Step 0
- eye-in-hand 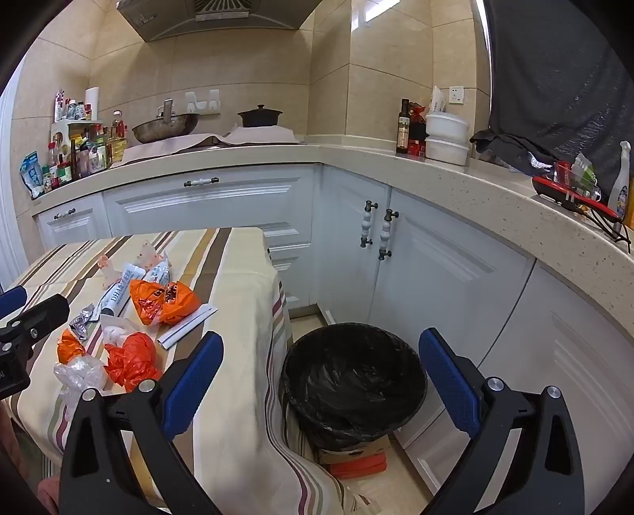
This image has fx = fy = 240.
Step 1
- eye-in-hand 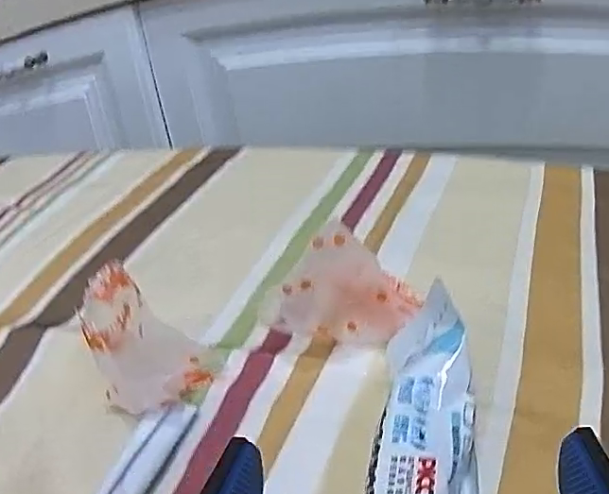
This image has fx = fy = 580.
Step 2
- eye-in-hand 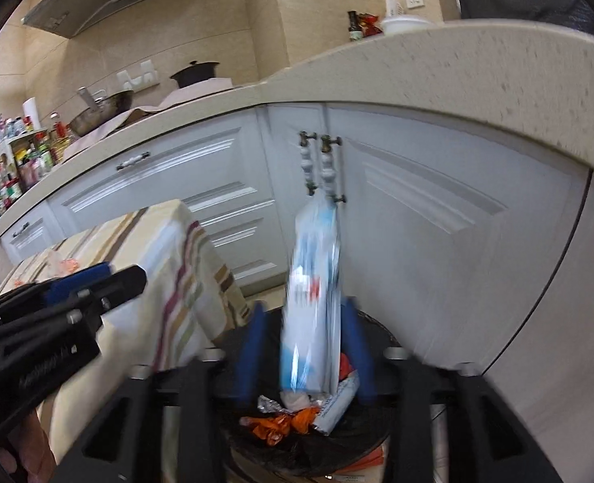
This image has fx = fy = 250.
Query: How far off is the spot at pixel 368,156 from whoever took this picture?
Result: 27.7 cm
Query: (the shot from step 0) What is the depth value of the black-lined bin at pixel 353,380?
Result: 50.8 cm
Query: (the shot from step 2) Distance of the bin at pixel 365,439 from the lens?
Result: 21.6 cm
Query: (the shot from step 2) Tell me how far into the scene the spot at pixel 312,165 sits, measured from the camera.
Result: 41.7 cm
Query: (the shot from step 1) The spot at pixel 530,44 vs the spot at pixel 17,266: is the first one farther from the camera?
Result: yes
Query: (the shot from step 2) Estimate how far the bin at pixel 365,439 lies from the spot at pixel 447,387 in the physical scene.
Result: 24.2 cm
